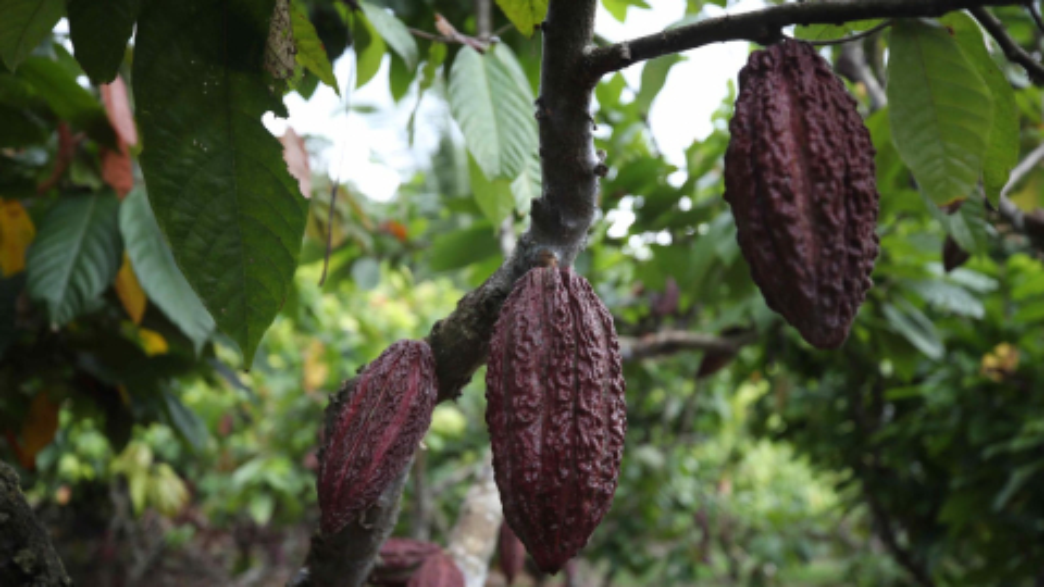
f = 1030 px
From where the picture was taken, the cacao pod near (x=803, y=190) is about 59.8cm away.
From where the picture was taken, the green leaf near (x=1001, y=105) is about 70.7cm away.
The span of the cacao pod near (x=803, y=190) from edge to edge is 8.6cm.
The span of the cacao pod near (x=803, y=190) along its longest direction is 17.8cm.
